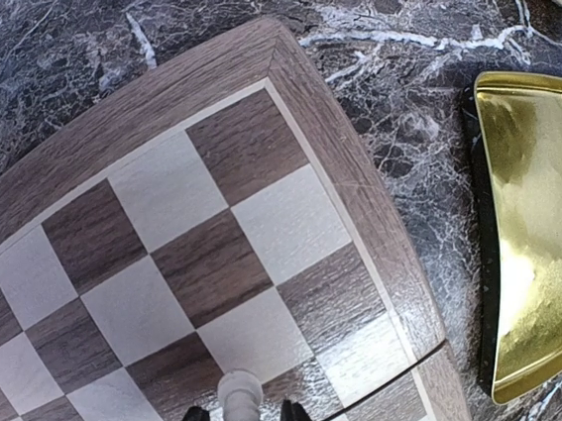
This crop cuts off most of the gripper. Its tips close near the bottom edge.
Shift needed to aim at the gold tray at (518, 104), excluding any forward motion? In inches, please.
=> 6.0 inches to the right and 4.0 inches up
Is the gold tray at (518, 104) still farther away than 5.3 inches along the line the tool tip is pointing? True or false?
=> false
